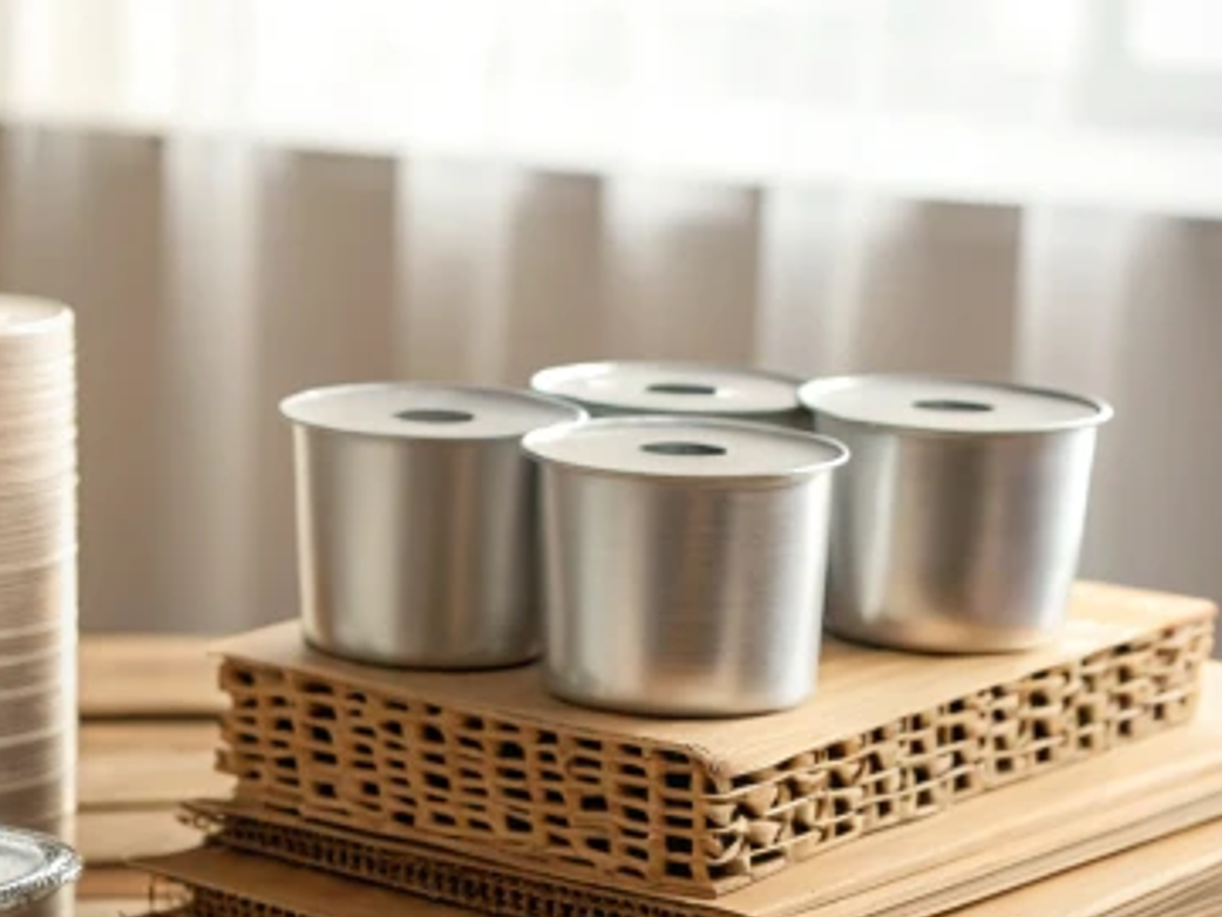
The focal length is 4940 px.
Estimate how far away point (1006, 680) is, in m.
1.162
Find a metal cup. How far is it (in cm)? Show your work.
Location: (955, 511)
Opposite edges: (952, 650), (955, 382)
Apparent span = √((955 − 952)² + (650 − 382)²) = 268 px
Real span ≈ 6.3 cm
Distance from the camera = focal length × real span / apparent span = 4940 × 6.3 / 268 = 116.1 cm
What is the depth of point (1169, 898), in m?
1.181
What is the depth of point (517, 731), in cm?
112.4
